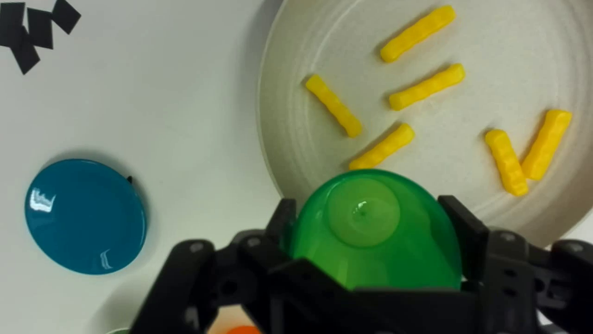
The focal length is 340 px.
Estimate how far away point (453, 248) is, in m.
0.135
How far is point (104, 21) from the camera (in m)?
0.248
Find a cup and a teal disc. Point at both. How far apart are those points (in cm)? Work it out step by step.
Cup: at (363, 210), depth ≈ 14.6 cm
Teal disc: at (85, 216), depth ≈ 27.6 cm
Difference across the image ≈ 20.2 cm
Depth difference = 27.6 - 14.6 = 13.0 cm
Distance = √(difference across the image² + depth difference²) = √(20.2² + 13.0²) = 24.0 cm
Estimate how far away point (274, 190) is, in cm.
27.2
